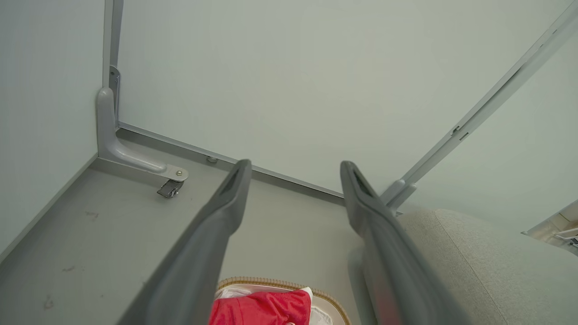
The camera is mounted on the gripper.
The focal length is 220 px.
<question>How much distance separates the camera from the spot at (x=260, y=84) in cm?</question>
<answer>roughly 59.0 cm</answer>
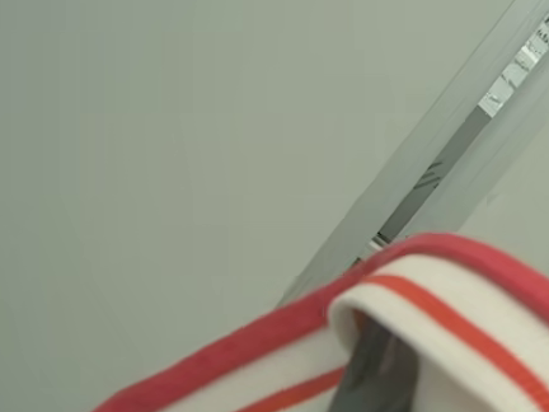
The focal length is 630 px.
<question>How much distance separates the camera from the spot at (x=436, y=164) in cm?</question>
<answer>roughly 53.5 cm</answer>
